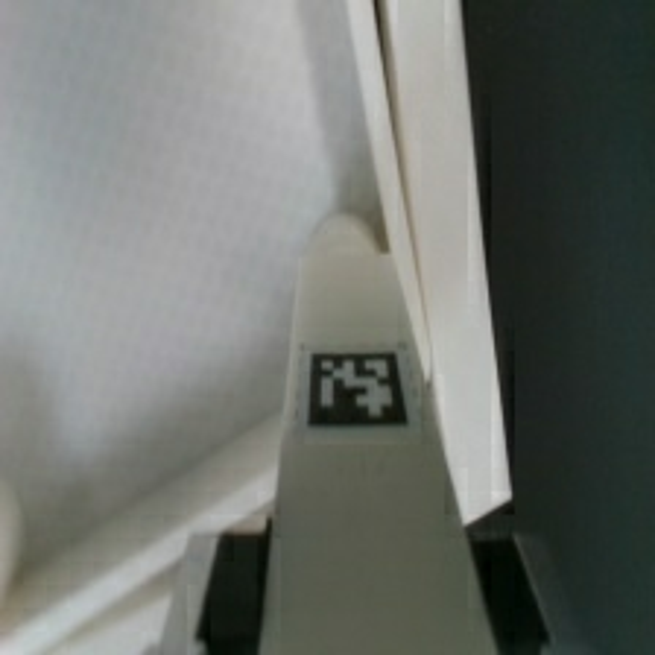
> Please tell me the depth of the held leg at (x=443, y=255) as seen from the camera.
15.3cm
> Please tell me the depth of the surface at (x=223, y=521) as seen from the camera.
17.5cm
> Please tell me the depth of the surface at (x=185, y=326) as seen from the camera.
18.4cm
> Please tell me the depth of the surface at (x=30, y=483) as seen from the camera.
19.6cm
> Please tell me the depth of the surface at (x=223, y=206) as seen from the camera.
17.5cm
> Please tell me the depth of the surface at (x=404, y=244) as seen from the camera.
15.5cm
